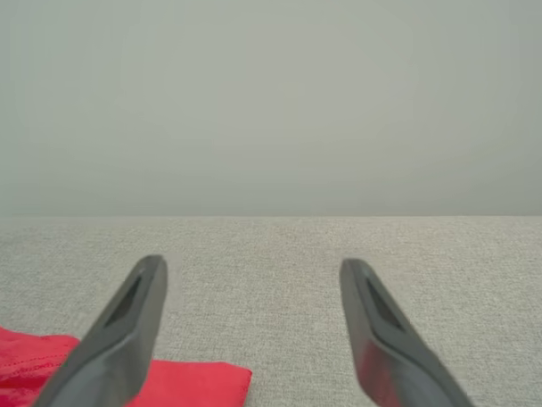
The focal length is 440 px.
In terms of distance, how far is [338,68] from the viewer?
60.5 centimetres

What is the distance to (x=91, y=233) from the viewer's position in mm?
460

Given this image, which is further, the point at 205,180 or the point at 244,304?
the point at 205,180

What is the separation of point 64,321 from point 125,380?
0.278 meters

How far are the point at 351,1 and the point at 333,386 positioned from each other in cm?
47.7

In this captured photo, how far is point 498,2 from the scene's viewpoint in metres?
0.544

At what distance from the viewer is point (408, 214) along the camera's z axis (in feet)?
2.237

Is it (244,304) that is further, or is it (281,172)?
(281,172)

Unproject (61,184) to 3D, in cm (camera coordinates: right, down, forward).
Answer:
(-38.0, -3.5, 76.8)

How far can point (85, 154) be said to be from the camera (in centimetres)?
73.1

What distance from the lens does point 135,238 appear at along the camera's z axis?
1.451ft

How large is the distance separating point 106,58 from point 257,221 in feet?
1.219

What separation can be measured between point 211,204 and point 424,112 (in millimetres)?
351

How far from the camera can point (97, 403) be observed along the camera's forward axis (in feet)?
0.223

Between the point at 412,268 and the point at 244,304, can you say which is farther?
the point at 412,268

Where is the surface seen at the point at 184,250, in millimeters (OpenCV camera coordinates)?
(-84, 45, 414)

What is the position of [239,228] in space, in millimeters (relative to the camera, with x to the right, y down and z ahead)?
(-34, 27, 464)

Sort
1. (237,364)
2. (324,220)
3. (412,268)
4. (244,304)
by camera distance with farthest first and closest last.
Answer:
(324,220)
(412,268)
(244,304)
(237,364)

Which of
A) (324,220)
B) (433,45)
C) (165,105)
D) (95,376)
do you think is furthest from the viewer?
(165,105)

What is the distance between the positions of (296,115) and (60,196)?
46.0cm

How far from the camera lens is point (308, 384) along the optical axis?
0.853 ft

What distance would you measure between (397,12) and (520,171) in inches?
10.80

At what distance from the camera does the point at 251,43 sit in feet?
1.992
